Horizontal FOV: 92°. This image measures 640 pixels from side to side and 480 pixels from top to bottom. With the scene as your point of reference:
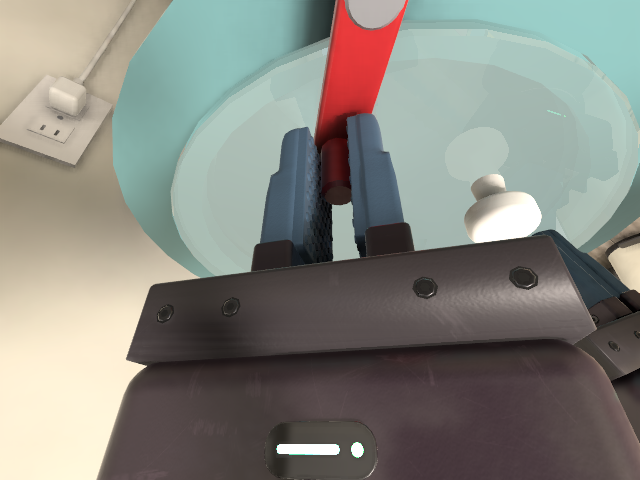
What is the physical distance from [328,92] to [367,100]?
14 mm

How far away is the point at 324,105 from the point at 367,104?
1.6 centimetres

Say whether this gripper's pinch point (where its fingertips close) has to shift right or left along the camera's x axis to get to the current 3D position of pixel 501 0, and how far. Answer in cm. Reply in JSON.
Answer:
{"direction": "right", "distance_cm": 5.5}

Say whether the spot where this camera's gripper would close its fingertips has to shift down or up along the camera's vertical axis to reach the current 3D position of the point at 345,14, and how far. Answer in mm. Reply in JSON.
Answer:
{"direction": "up", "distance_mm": 32}

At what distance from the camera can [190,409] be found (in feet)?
0.197

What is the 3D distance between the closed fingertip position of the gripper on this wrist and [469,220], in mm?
73

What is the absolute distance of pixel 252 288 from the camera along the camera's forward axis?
0.238ft

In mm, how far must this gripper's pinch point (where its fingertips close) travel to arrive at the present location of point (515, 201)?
82

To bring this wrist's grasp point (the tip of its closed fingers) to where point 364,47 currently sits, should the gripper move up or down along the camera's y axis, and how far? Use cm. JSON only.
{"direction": "up", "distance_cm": 2.7}

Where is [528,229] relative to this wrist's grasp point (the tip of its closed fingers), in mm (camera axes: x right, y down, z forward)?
(92, 28, 19)

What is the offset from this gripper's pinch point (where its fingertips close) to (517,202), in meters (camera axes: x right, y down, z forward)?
(0.080, 0.017, 0.010)

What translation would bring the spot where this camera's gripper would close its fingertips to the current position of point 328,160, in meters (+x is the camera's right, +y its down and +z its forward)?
(-0.004, 0.003, -0.010)

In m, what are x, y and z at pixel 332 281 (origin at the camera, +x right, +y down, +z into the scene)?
(0.003, 0.009, 0.068)

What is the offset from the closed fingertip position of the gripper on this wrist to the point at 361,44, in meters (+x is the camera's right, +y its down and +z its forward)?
(0.005, -0.027, -0.032)

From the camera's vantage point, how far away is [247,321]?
0.068m

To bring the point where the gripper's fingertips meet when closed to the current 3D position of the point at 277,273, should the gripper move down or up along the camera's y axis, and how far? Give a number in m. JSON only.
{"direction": "down", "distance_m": 0.041}

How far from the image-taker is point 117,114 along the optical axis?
0.470 ft

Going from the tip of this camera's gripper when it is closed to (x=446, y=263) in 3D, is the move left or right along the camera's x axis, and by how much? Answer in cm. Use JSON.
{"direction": "right", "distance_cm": 1.9}

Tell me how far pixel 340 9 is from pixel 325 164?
48 millimetres

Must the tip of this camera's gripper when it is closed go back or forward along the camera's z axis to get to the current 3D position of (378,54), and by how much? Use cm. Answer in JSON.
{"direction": "back", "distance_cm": 2.9}
